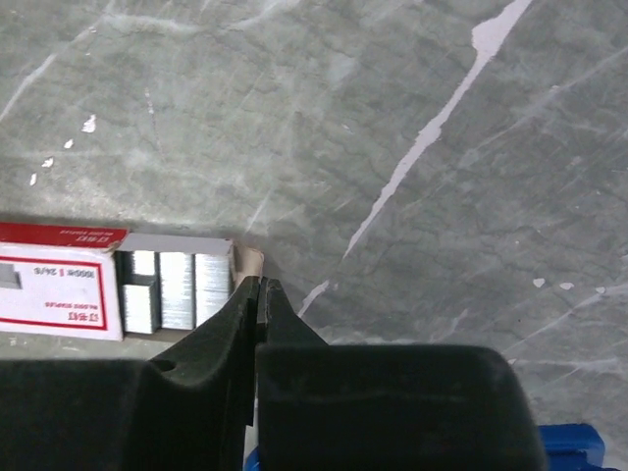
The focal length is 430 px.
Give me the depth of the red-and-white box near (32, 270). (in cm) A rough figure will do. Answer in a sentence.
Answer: In camera coordinates, the red-and-white box has a depth of 15 cm.
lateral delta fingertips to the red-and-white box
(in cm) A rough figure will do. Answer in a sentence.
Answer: Compared with the fingertips, the red-and-white box sits off to the side by 8 cm to the left.
